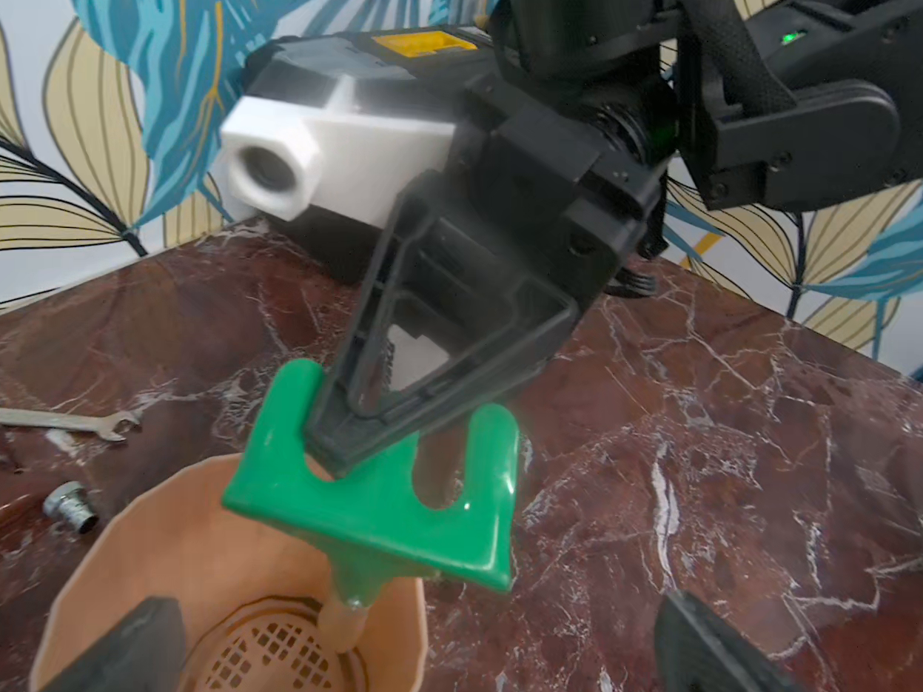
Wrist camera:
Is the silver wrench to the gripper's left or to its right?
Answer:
left
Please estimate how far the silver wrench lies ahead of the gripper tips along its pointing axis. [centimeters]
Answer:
24 centimeters
